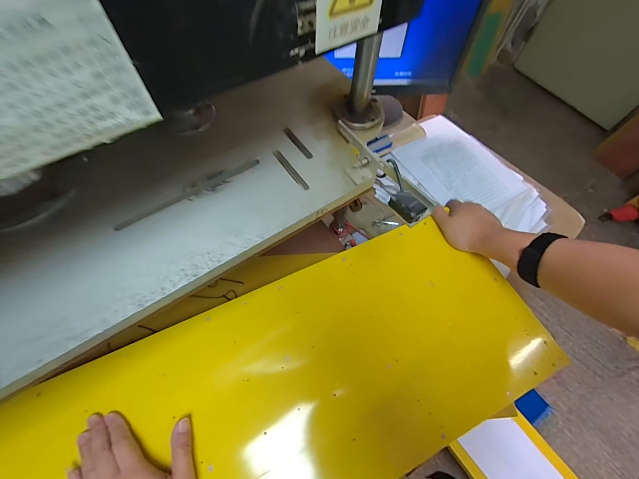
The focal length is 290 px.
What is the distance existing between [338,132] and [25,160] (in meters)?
0.279

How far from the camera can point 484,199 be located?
0.666 meters

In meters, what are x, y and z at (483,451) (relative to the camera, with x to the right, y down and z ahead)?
(0.607, 0.784, 1.092)

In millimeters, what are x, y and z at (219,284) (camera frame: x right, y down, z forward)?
(-186, 82, 544)

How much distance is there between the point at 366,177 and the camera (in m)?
0.316

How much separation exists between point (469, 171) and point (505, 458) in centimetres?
108.9

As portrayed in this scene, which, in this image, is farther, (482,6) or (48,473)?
(482,6)

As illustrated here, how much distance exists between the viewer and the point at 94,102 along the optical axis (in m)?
0.137

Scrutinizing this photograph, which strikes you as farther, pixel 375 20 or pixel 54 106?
pixel 375 20

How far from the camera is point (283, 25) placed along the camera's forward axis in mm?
163

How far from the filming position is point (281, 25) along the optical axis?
0.162 metres

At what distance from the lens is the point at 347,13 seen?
0.180 m

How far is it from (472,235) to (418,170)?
0.998 ft

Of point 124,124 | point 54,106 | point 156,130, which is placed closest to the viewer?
point 54,106

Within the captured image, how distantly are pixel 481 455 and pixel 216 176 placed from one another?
1.353 meters

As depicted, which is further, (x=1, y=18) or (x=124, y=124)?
(x=124, y=124)

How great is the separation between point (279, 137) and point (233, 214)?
0.115 m

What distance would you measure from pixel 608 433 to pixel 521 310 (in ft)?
4.643

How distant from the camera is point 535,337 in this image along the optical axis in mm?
437

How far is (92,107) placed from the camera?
138mm

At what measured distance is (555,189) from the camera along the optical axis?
206.7cm

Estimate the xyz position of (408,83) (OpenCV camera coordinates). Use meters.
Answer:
(0.222, -0.391, 0.733)

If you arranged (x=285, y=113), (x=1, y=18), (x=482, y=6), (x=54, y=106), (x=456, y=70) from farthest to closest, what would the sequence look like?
(x=456, y=70) → (x=482, y=6) → (x=285, y=113) → (x=54, y=106) → (x=1, y=18)
